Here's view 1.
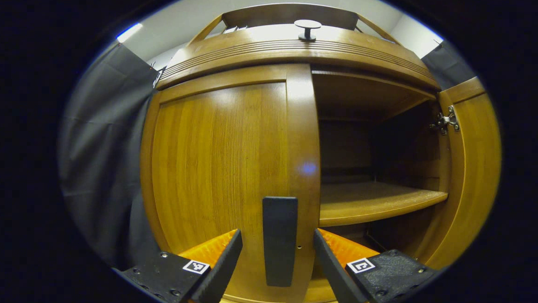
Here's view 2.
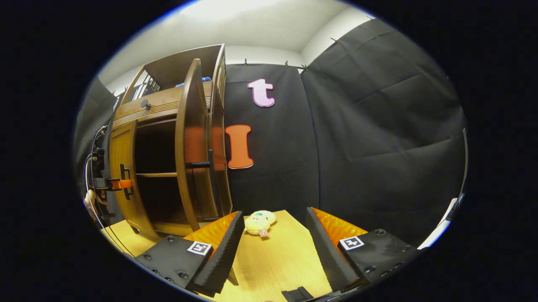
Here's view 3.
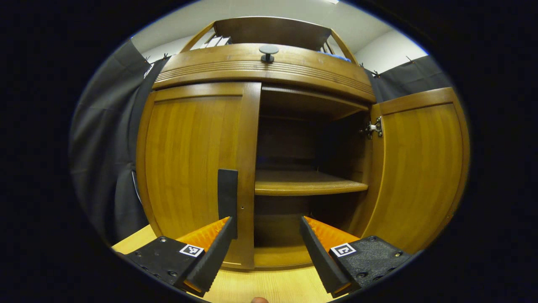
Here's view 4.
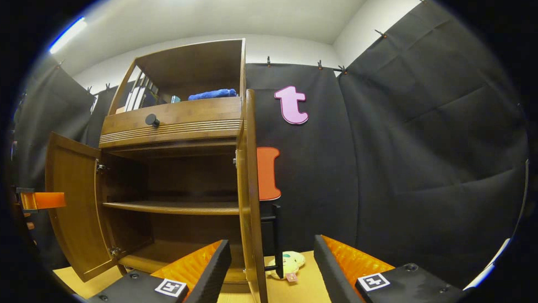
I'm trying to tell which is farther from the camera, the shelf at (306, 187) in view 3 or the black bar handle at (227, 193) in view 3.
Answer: the shelf
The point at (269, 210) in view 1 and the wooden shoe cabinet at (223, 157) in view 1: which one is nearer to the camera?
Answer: the point at (269, 210) in view 1
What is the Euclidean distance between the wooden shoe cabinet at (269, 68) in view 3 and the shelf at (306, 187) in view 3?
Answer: 27.5 cm
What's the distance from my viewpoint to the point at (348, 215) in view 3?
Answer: 29.9 cm
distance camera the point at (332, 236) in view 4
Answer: 90.6 cm
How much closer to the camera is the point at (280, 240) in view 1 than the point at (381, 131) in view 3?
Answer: 9.8 cm
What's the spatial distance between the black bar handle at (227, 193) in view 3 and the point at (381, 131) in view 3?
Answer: 32.5 cm
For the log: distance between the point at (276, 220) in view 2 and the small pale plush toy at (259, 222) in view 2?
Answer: 20.2 cm
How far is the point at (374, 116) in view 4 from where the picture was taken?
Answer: 91.7 cm
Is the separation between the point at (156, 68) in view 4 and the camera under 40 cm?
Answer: no
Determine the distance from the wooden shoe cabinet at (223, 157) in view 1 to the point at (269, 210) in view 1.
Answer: 8.7 cm
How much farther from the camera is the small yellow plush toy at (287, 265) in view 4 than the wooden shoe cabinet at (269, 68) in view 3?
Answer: 38.3 cm
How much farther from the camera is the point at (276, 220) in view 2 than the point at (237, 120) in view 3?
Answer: 53.4 cm
